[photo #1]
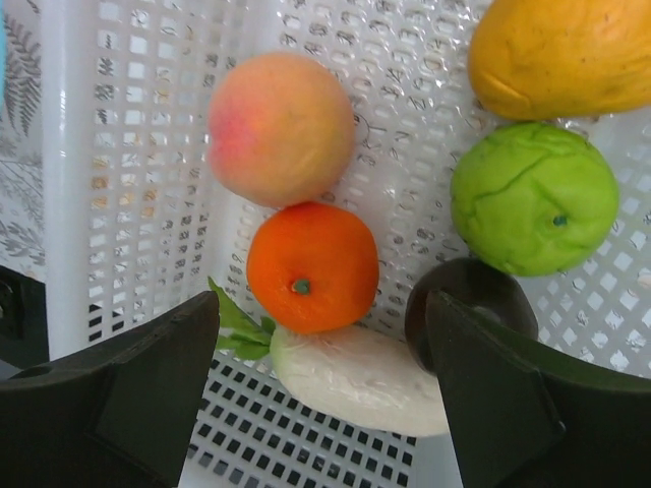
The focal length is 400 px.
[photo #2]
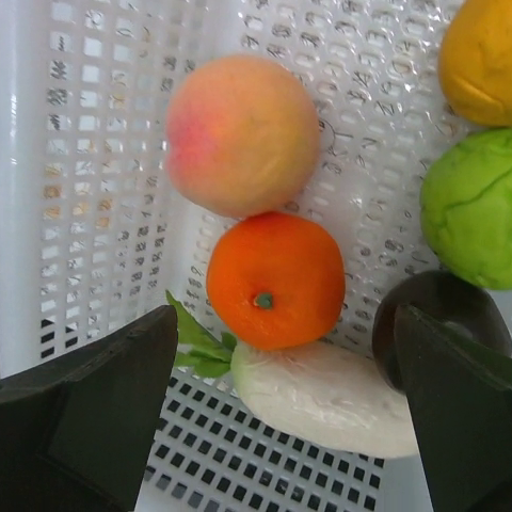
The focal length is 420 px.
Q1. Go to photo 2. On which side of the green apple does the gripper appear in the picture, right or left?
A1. Left

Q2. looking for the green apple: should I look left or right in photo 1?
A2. Right

